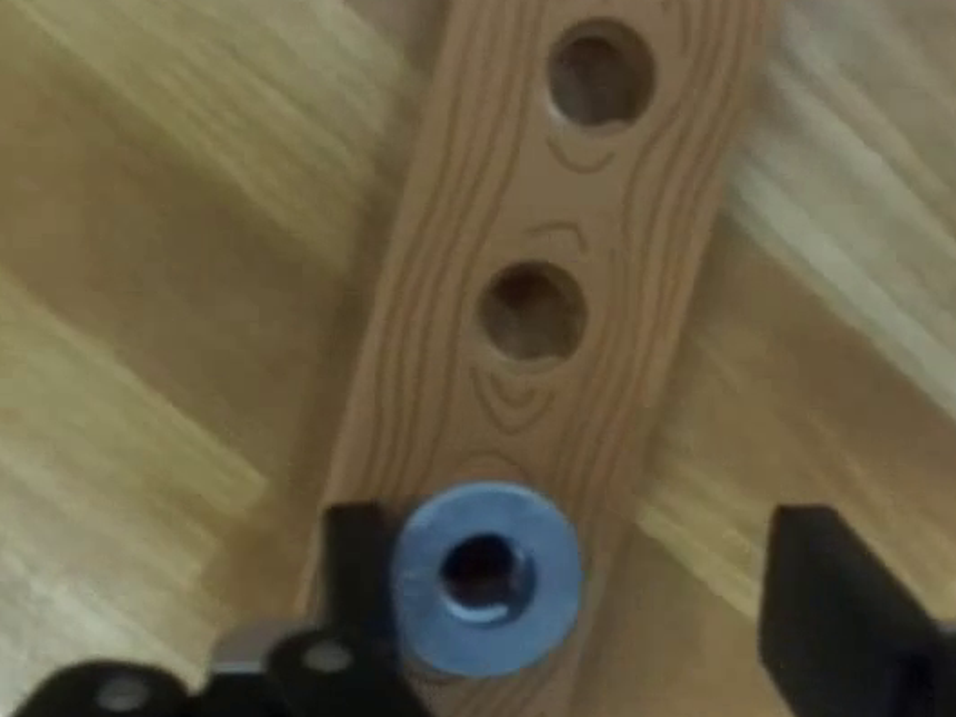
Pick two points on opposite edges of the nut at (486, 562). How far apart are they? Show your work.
Actual size ≈ 2.6 cm
Endpoints: (486, 482), (486, 678)
Size in the image = 678 - 482 = 196 px
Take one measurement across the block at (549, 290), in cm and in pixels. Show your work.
Actual size ≈ 4.1 cm
Endpoints: (387, 246), (683, 327)
Size in the image = √((683 - 387)² + (327 - 246)²) = 307 px
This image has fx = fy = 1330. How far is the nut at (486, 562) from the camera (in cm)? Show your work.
Depth = focal length × actual size / size in the image = 1330 × 2.6 / 196 = 17.6 cm
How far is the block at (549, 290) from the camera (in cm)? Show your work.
Depth = focal length × actual size / size in the image = 1330 × 4.1 / 307 = 17.8 cm
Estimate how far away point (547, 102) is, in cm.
16.7
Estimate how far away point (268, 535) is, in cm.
17.8
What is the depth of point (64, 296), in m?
0.171
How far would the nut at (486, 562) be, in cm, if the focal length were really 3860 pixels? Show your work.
Depth = focal length × actual size / size in the image = 3860 × 2.6 / 196 = 51.2 cm
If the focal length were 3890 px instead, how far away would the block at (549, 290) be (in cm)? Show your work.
Depth = focal length × actual size / size in the image = 3890 × 4.1 / 307 = 52.0 cm
